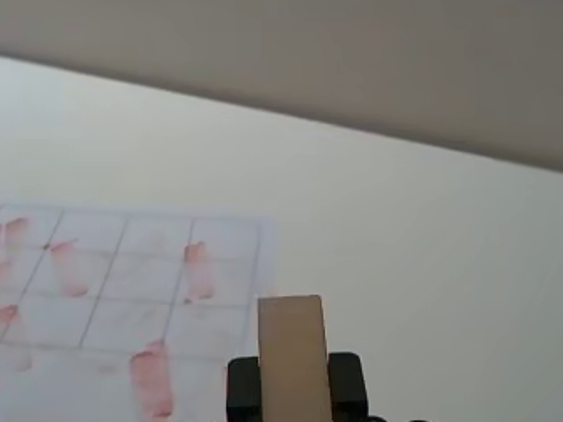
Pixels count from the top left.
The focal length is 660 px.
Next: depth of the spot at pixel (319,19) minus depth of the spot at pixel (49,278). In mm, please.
58 mm

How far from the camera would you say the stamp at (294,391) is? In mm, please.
164 mm

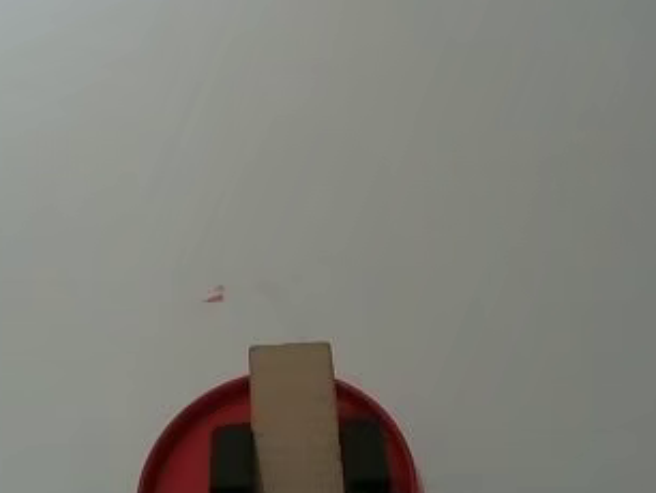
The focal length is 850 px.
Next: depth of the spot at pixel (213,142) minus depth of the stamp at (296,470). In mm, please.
107 mm

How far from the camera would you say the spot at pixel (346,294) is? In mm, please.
234 mm

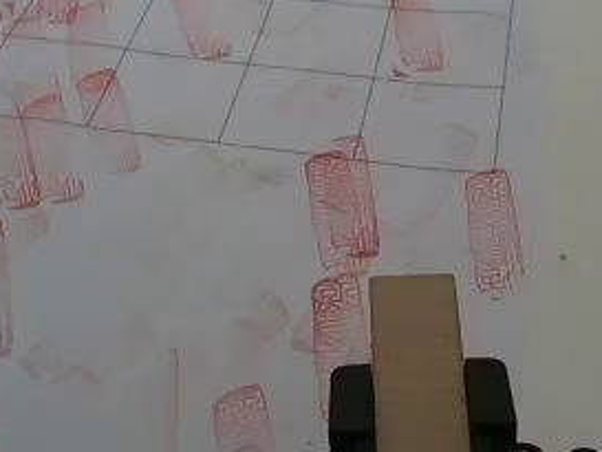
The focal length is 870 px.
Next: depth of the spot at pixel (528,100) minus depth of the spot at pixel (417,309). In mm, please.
44 mm

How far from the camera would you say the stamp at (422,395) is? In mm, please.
168 mm

